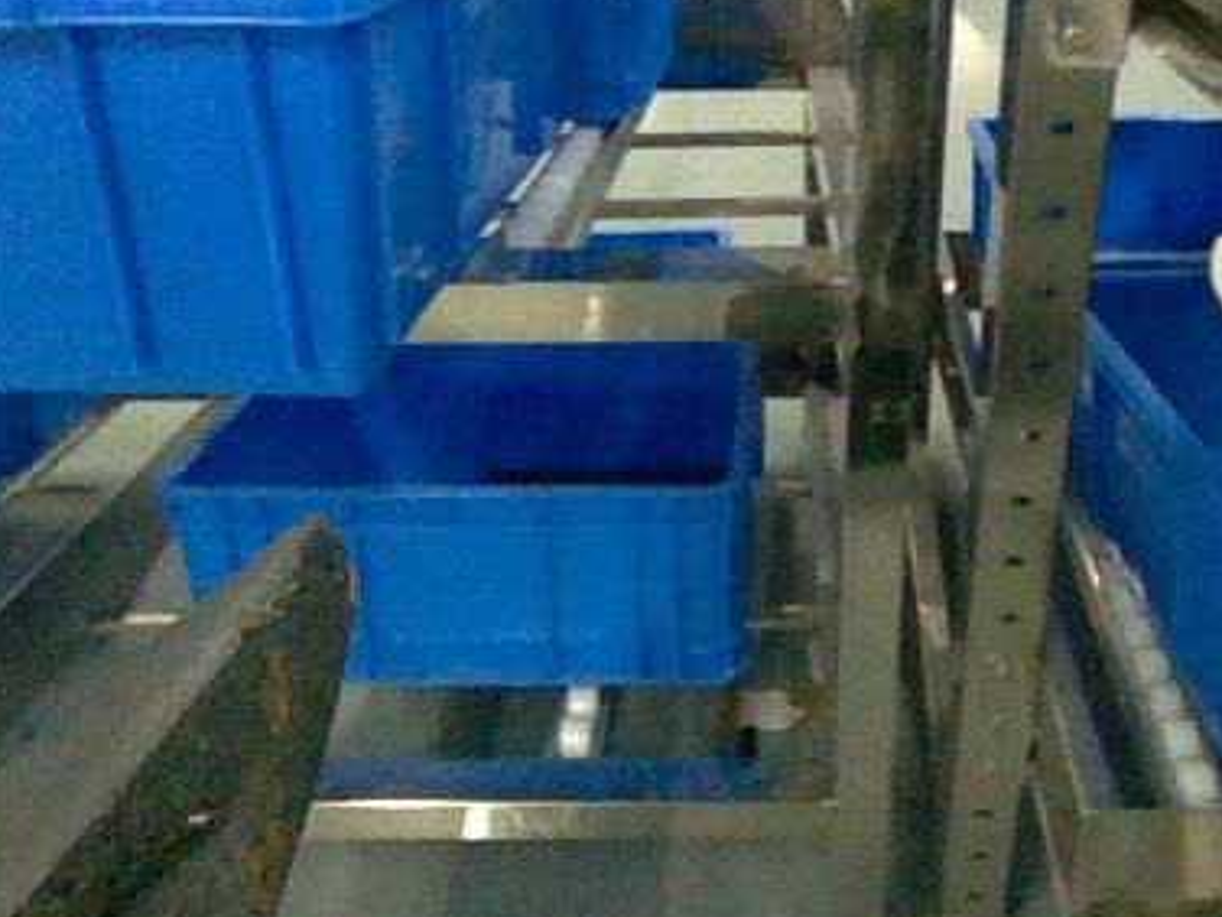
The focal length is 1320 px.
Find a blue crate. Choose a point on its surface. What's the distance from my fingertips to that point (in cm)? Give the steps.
Where the fingertips would meet: at (913, 564), depth ≈ 10.0 cm
Blue crate: at (541, 505), depth ≈ 93.6 cm
Forward = object depth - fingertip depth = 93.6 - 10.0 = 83.6 cm
Right of the fingertips ≈ -19.3 cm
Down from the fingertips ≈ 14.7 cm
Distance = √(forward² + right² + down²) = √(83.6² + (-19.3)² + 14.7²) = 87.0 cm
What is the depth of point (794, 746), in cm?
125.7
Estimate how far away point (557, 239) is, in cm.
78.2
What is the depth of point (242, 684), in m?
0.080
